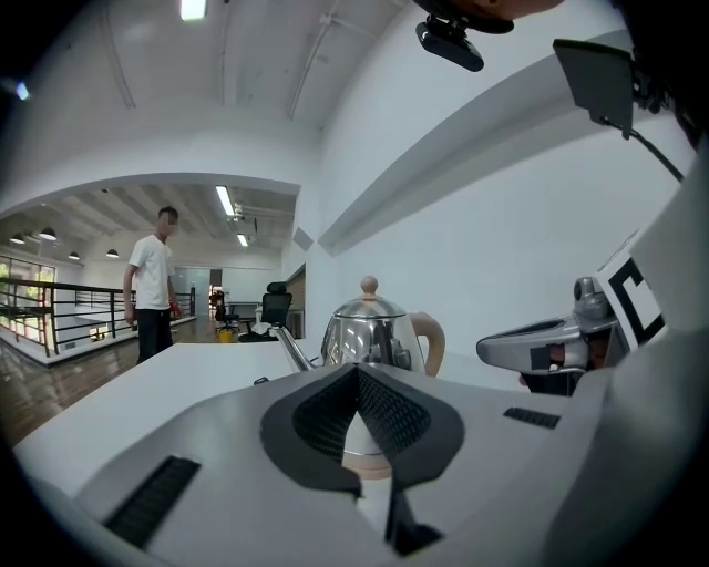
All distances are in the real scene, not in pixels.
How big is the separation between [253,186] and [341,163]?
106.0 cm

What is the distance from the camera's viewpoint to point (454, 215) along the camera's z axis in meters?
0.517

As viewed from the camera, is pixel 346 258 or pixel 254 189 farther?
pixel 254 189

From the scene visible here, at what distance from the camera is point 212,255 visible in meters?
4.022

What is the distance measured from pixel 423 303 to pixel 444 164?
1.843ft

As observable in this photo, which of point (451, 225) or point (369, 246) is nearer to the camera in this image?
point (451, 225)

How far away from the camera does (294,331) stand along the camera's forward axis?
3.384 metres

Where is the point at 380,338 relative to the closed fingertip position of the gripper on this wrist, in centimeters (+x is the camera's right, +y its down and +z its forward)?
(1.8, 0.4, 5.8)

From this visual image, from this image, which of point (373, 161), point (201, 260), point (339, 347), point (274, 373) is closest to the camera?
point (339, 347)

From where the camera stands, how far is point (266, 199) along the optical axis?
3209 millimetres

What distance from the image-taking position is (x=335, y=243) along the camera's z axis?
1521mm

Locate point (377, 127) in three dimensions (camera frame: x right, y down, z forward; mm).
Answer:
(108, -776, 654)

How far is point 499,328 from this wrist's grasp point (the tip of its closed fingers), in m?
0.496

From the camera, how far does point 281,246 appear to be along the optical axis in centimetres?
503.1

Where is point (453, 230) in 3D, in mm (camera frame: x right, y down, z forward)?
(345, -184, 526)

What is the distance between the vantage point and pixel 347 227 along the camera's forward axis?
1.213 m

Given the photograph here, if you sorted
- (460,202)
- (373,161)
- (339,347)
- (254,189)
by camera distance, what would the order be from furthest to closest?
(254,189) → (373,161) → (460,202) → (339,347)

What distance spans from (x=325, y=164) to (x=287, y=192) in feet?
1.726

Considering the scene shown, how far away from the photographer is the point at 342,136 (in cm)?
104.1

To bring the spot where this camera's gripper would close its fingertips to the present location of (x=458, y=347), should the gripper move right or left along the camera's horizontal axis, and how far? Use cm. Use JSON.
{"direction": "right", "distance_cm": 34.2}

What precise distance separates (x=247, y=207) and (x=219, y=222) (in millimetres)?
2175

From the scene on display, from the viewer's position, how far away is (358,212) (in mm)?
975

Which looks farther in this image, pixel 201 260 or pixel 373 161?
pixel 201 260

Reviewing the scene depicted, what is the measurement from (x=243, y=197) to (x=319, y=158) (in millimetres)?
2476

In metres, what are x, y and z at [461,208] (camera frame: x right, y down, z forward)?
(0.363, -0.256, 0.491)

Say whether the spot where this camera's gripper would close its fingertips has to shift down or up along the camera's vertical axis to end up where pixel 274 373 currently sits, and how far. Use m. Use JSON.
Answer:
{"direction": "down", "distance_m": 0.196}

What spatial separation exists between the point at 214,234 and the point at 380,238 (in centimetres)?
554.2
